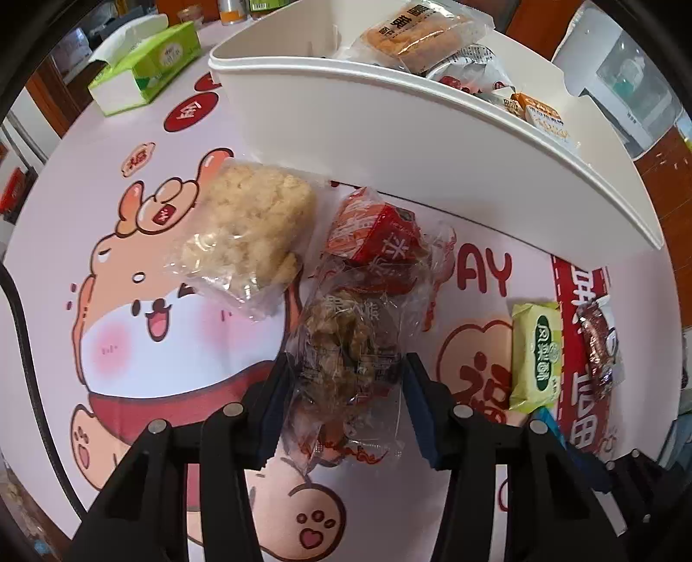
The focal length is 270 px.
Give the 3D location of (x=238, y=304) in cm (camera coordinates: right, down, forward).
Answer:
(-5.3, 0.6, 12.5)

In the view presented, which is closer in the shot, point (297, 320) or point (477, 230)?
point (297, 320)

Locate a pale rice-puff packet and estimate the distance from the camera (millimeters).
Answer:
(251, 229), 118 millimeters

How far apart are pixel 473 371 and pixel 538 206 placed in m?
0.104

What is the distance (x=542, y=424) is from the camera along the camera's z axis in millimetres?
61

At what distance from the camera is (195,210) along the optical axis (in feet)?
0.400

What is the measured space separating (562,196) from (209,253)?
7.30 inches

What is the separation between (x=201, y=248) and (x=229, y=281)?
0.022 meters

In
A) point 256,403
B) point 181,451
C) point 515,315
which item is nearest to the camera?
point 181,451

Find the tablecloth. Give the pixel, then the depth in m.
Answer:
(130,337), 0.123 m

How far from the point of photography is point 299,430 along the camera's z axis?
11.4 cm

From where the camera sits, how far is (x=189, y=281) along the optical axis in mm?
117

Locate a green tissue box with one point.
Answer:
(143,69)

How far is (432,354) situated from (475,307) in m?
0.041

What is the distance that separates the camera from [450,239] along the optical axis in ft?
0.508

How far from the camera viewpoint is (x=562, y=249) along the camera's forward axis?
0.484ft

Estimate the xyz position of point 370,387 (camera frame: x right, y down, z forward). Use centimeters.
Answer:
(1.1, 3.9, 10.6)

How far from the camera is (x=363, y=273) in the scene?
11.7 centimetres

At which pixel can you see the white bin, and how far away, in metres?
(389, 143), 0.113 metres

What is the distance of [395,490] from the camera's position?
11.5cm

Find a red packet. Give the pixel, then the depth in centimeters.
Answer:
(381, 238), 11.7 centimeters
